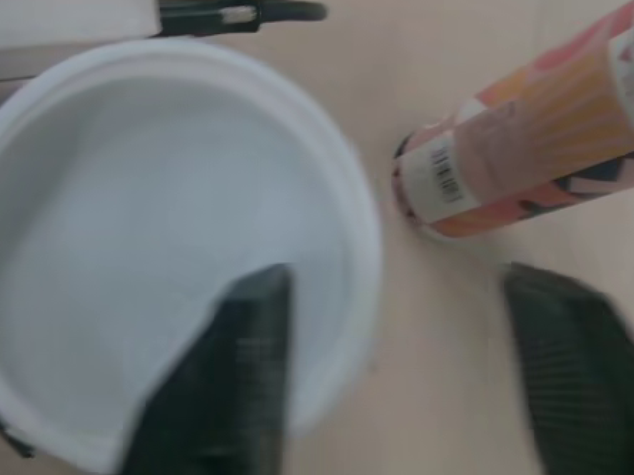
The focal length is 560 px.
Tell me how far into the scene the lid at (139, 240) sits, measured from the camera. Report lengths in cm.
10.8 centimeters
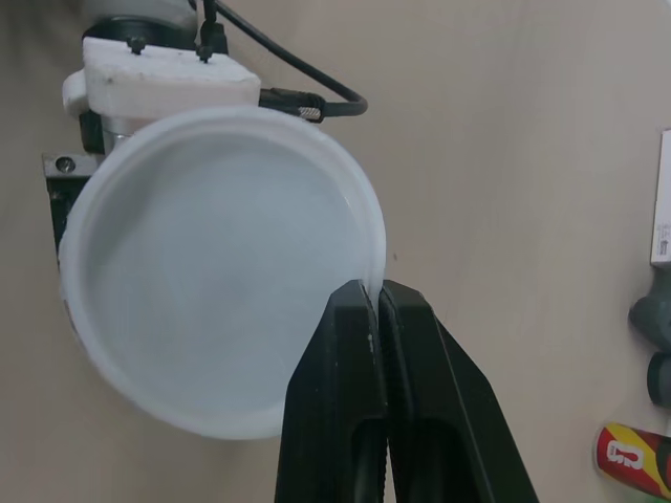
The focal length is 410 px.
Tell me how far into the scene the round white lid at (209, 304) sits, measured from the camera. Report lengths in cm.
10.4 centimeters
